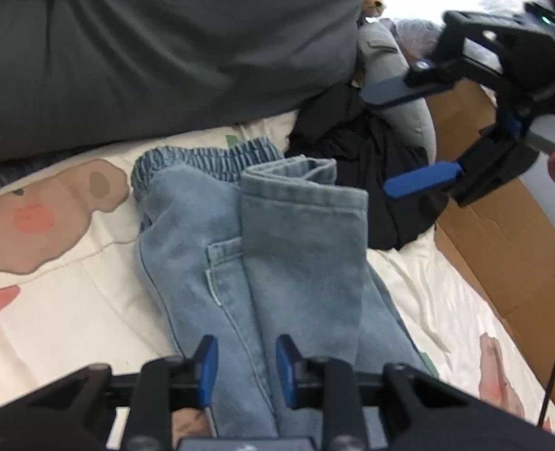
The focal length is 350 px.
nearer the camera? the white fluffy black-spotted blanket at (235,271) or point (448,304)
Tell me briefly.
I don't see any white fluffy black-spotted blanket in this image.
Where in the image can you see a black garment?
(381,165)
